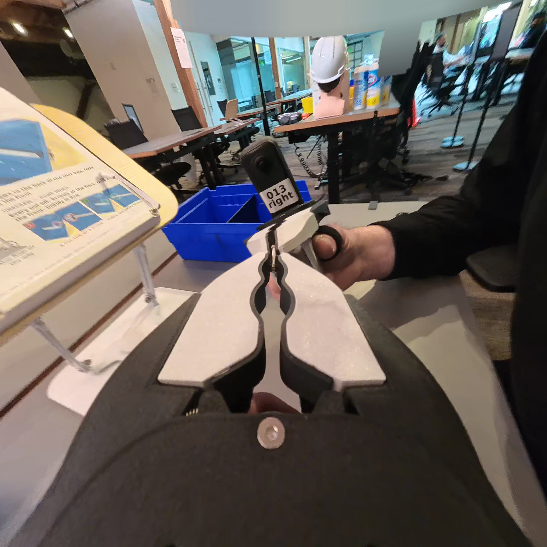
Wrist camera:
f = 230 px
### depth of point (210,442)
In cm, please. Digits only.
4.7

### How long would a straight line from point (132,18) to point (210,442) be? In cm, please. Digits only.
735.9

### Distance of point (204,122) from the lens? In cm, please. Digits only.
401.7

